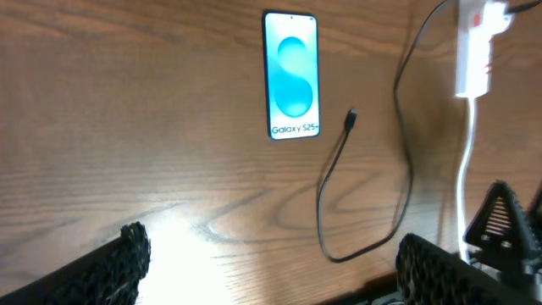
**Question:** Straight-line distance, gripper fingertips to the phone seen at <290, 28>? In mm, please. Return JSON.
**Answer:** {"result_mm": 316}

